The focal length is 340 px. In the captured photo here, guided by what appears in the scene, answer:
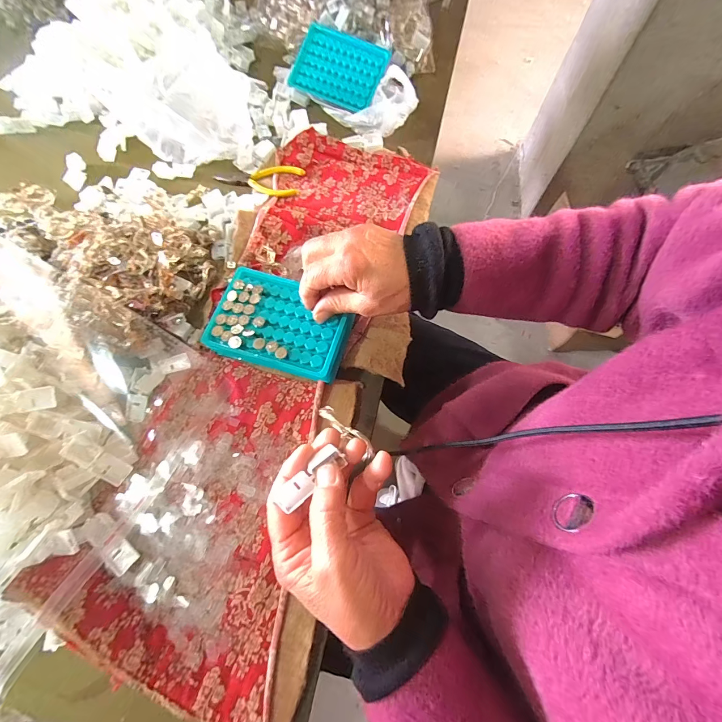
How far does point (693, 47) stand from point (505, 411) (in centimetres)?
107.5

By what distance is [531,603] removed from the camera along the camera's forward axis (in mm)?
211

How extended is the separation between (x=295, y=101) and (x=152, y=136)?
0.706ft

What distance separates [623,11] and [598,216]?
106.6 cm

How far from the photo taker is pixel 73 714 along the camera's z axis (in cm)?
25.6

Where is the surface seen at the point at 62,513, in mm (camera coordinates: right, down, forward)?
(-253, 129, 284)

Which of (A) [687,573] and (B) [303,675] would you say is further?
(B) [303,675]

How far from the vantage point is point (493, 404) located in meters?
0.406

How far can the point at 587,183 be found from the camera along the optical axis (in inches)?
43.75

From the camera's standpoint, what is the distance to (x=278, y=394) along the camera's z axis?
345 mm

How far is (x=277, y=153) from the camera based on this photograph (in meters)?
0.461

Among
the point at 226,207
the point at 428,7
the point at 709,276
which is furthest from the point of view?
the point at 428,7

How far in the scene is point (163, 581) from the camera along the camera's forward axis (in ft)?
0.919

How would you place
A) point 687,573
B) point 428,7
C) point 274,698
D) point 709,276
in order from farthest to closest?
point 428,7
point 274,698
point 709,276
point 687,573

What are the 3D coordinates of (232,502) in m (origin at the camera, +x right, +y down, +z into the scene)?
(-0.117, 0.129, 0.306)

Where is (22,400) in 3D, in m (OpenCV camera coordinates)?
(-0.297, 0.035, 0.294)

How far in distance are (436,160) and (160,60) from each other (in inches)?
47.20

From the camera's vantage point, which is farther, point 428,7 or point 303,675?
point 428,7

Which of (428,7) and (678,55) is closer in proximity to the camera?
(428,7)

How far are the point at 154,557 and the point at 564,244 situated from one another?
1.437ft

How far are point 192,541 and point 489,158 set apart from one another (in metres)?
1.670

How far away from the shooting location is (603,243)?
280 millimetres

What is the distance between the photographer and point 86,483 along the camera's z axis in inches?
11.84
